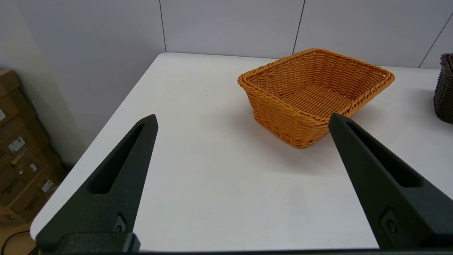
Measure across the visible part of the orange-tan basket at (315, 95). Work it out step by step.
Physical span ~ 27.2 cm
Opposite edges: (255, 119), (373, 64)
Span in the image = sqrt((373 - 255)**2 + (119 - 64)**2) = 130 px
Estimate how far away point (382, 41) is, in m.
0.673
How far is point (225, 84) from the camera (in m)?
0.570
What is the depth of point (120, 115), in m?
0.446
